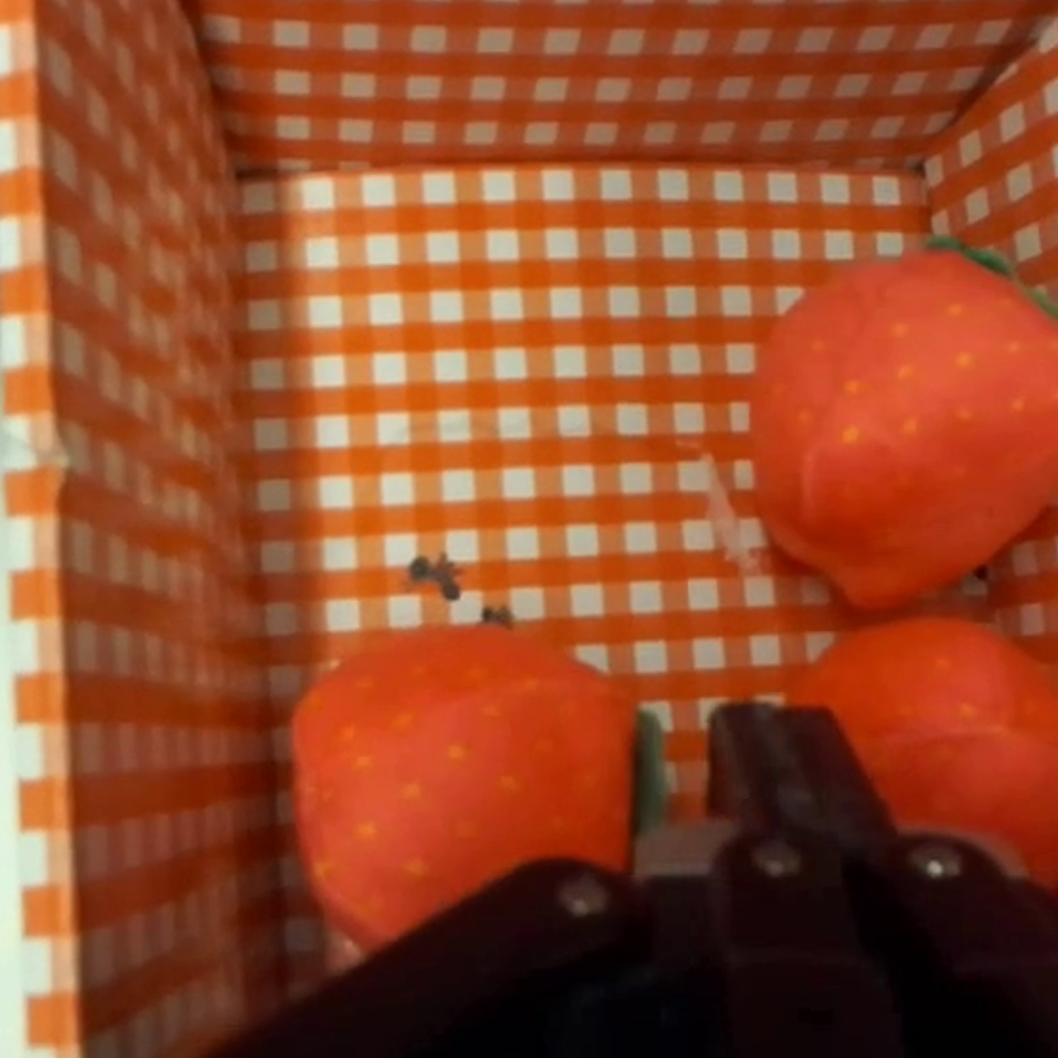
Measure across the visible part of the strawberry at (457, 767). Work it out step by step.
Actual size ≈ 5.2 cm
Edges: (297, 818), (637, 711)
Size in the image = √((637 - 297)² + (818 - 711)²) = 356 px
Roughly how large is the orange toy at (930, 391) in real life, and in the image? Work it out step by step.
Actual size ≈ 5.2 cm
Edges: (791, 553), (1019, 289)
Size in the image = √((1019 - 791)² + (553 - 289)²) = 349 px
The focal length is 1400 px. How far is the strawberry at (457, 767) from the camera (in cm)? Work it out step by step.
Distance from the camera = focal length · actual size / size in the image = 1400 · 5.2 / 356 = 20.4 cm
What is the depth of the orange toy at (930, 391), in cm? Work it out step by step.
Distance from the camera = focal length · actual size / size in the image = 1400 · 5.2 / 349 = 20.9 cm
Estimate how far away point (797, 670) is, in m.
0.243
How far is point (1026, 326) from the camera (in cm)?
20.7
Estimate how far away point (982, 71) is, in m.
0.241
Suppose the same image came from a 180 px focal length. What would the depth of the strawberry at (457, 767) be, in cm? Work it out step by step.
Distance from the camera = focal length · actual size / size in the image = 180 · 5.2 / 356 = 2.6 cm
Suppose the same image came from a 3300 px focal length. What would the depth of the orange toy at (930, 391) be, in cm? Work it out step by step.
Distance from the camera = focal length · actual size / size in the image = 3300 · 5.2 / 349 = 49.2 cm
